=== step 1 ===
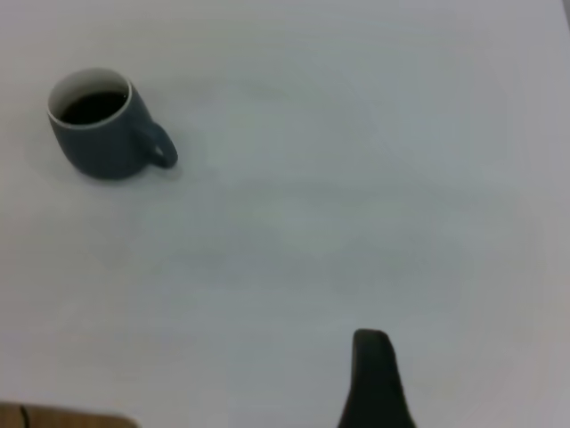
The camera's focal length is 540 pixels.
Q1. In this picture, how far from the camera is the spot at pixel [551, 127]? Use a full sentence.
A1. From the viewpoint of this photo, the spot at pixel [551, 127] is 606 millimeters away.

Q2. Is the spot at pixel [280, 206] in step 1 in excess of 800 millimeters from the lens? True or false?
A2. False.

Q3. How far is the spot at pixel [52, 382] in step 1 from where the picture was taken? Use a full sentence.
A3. The spot at pixel [52, 382] in step 1 appears at a camera distance of 463 millimeters.

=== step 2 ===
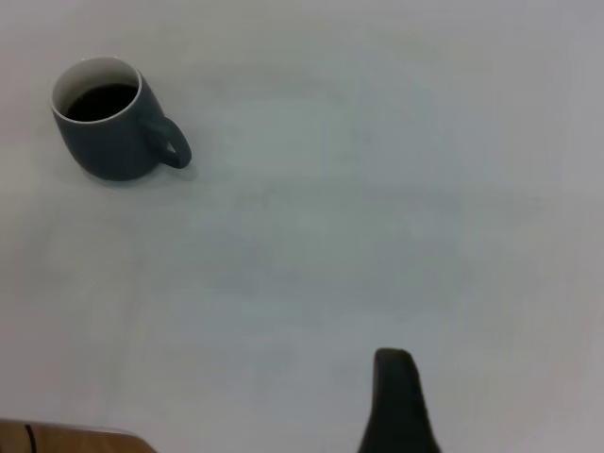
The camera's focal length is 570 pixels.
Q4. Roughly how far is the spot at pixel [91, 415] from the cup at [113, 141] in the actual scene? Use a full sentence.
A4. The segment joining the spot at pixel [91, 415] and the cup at [113, 141] has a length of 232 millimeters.

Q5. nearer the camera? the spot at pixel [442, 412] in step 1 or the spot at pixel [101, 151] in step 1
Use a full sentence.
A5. Between the spot at pixel [442, 412] in step 1 and the spot at pixel [101, 151] in step 1, the one that comes first in depth is the spot at pixel [442, 412] in step 1.

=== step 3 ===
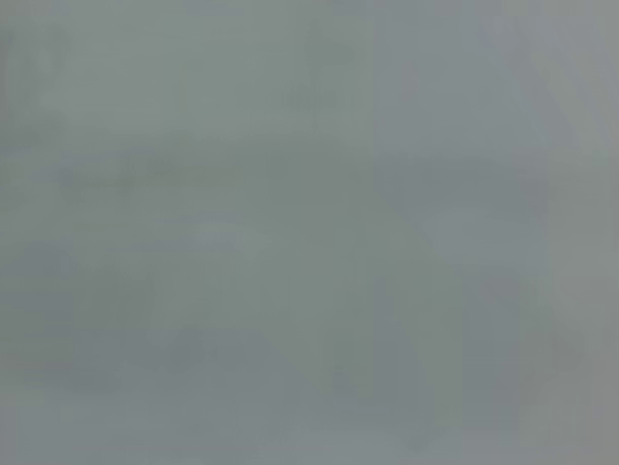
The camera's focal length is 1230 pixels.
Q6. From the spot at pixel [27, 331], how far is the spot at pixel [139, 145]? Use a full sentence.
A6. The distance from the spot at pixel [27, 331] to the spot at pixel [139, 145] is 104 millimeters.

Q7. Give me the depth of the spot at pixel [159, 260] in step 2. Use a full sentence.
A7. The photo places the spot at pixel [159, 260] in step 2 at a depth of 520 millimeters.

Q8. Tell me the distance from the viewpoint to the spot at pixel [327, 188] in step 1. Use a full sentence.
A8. From where the picture was taken, the spot at pixel [327, 188] in step 1 is about 564 millimeters away.

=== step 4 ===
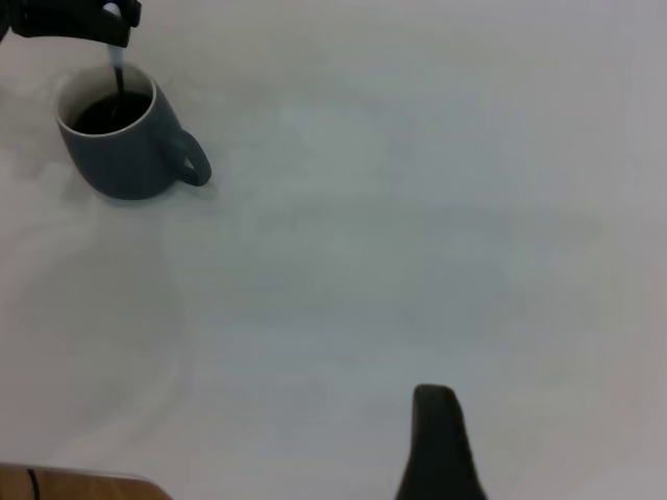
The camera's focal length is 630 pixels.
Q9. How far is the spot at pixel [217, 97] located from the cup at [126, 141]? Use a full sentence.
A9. The real-world distance between the spot at pixel [217, 97] and the cup at [126, 141] is approximately 145 millimeters.

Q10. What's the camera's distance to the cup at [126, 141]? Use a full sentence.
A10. Seen from the camera, the cup at [126, 141] lies at a depth of 500 millimeters.

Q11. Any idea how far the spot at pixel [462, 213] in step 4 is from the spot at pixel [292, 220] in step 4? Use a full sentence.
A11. Taking depth into account, the spot at pixel [462, 213] in step 4 and the spot at pixel [292, 220] in step 4 are 148 millimeters apart.

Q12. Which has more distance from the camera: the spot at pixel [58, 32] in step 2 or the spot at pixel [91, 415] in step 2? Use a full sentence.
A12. Of the spot at pixel [91, 415] in step 2 and the spot at pixel [58, 32] in step 2, the more distant from the viewpoint is the spot at pixel [58, 32] in step 2.

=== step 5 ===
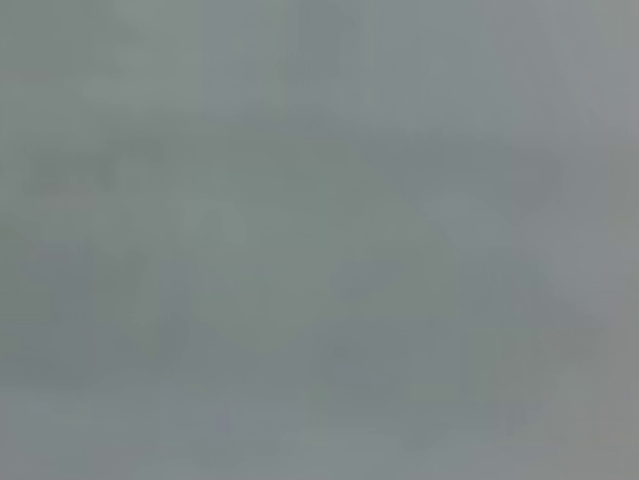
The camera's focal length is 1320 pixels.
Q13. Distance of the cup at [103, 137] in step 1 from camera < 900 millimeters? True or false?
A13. True.

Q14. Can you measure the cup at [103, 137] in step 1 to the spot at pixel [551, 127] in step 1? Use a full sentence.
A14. The actual distance between the cup at [103, 137] in step 1 and the spot at pixel [551, 127] in step 1 is close to 476 millimeters.

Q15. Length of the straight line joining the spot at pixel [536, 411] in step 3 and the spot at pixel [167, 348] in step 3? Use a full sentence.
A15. The 3D distance between the spot at pixel [536, 411] in step 3 and the spot at pixel [167, 348] in step 3 comes to 151 millimeters.

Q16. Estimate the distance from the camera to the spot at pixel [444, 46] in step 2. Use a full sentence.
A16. Measured from the camera, the spot at pixel [444, 46] in step 2 is 648 millimeters away.

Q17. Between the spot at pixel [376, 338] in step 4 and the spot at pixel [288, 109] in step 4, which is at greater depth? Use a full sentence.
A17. When the spot at pixel [376, 338] in step 4 and the spot at pixel [288, 109] in step 4 are compared by camera distance, the farther is the spot at pixel [288, 109] in step 4.

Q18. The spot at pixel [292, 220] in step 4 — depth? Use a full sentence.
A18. The estimated depth of the spot at pixel [292, 220] in step 4 from the camera is 552 millimeters.

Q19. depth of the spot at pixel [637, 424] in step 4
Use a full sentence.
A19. The camera is separated from the spot at pixel [637, 424] in step 4 by 464 millimeters.

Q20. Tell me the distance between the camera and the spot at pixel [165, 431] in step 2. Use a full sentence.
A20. Measured from the camera, the spot at pixel [165, 431] in step 2 is 449 millimeters away.

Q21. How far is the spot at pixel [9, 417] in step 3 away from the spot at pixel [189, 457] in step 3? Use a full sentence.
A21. The spot at pixel [9, 417] in step 3 and the spot at pixel [189, 457] in step 3 sit about 75 millimeters from each other.

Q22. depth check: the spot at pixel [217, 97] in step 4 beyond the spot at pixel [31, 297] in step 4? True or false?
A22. True.

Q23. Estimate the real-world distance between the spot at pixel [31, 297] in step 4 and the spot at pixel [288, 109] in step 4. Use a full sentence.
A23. The real-world distance between the spot at pixel [31, 297] in step 4 and the spot at pixel [288, 109] in step 4 is approximately 283 millimeters.

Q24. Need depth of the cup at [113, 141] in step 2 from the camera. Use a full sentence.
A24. The distance between the lens and the cup at [113, 141] in step 2 is 512 millimeters.

